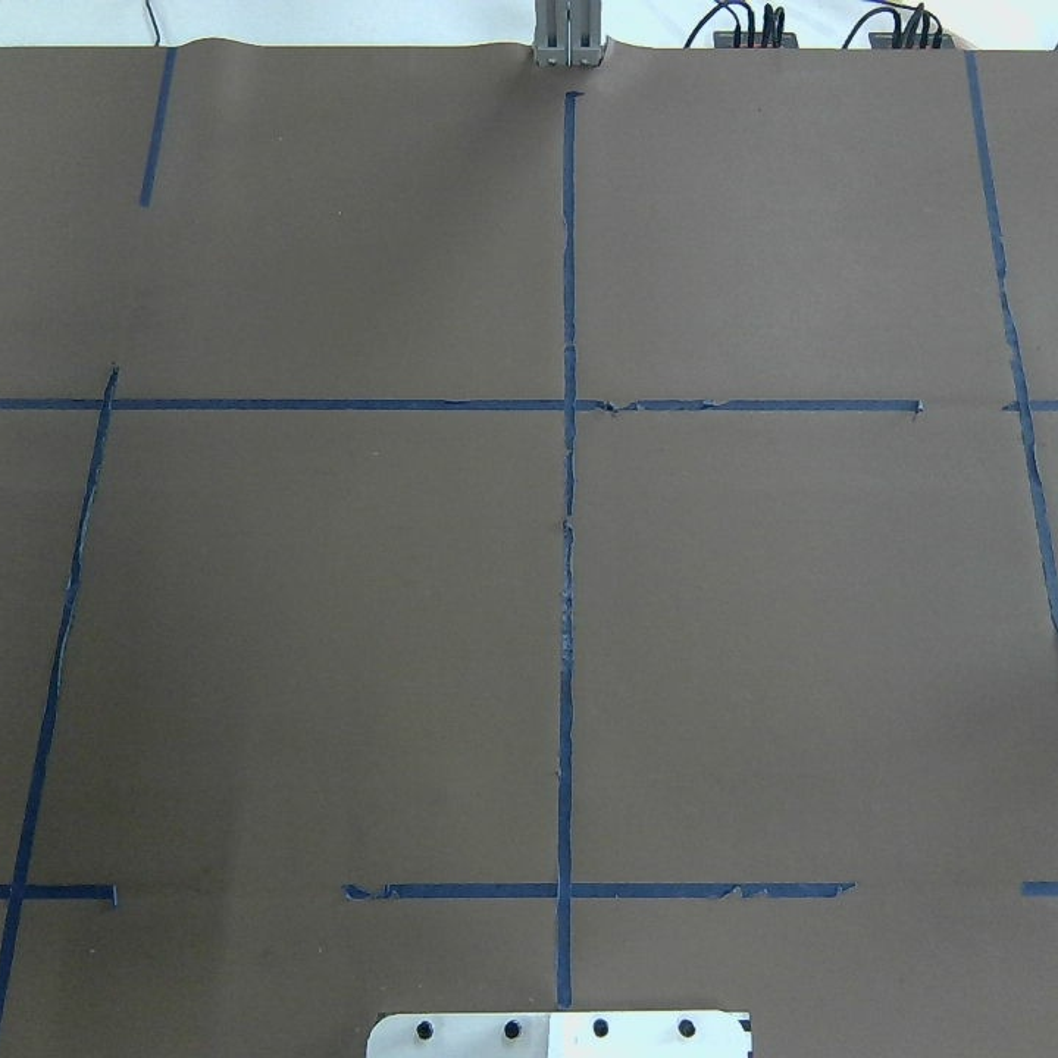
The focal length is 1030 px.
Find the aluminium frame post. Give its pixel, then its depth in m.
(566, 33), 0.991 m
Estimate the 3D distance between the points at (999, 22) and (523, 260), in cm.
66.0
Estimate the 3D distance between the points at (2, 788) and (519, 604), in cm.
41.5
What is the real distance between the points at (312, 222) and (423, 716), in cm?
48.5
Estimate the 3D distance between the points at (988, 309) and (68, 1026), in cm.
93.5
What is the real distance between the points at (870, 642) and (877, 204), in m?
0.429
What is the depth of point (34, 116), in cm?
100.4
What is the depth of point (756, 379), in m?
0.905
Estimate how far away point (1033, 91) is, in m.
1.024
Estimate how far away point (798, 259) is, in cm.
95.1
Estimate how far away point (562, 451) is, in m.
0.883
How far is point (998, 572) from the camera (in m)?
0.847
